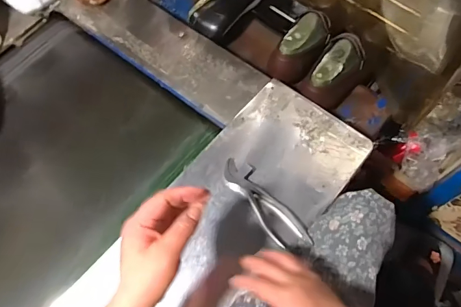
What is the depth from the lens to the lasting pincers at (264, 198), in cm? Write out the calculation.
Edges: (230, 158), (308, 246)
True size parallel to the image plane ~ 18.6 cm
Apparent size = sqrt((308 - 230)**2 + (246 - 158)**2) = 118 px
Focal length ~ 380 px
Depth = focal length * true size / apparent size = 380 * 18.6 / 118 = 59.9 cm
